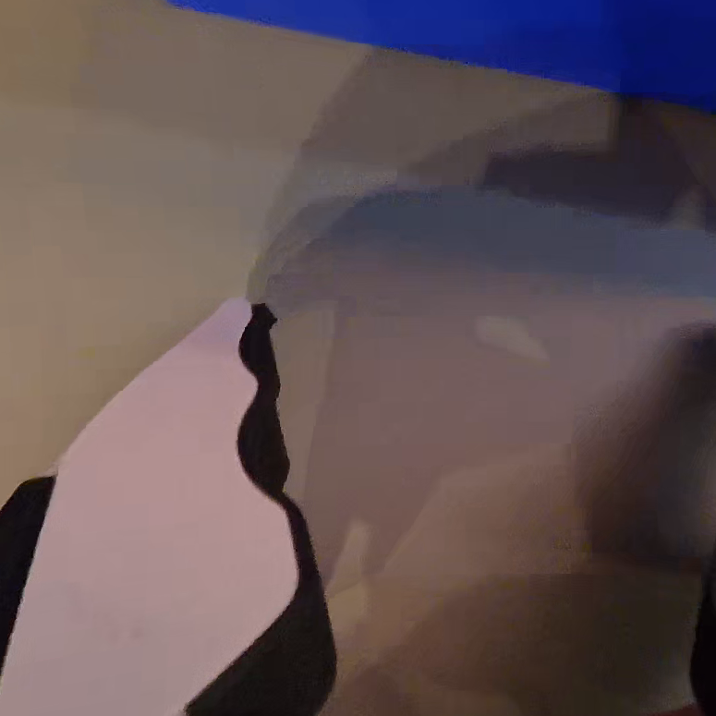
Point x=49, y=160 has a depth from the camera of 16.1 centimetres.
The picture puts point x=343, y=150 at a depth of 15.0 centimetres.
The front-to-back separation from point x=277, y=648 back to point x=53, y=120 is 8.9 centimetres.
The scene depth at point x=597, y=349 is 13.8 centimetres.
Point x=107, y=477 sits 9.6 centimetres from the camera.
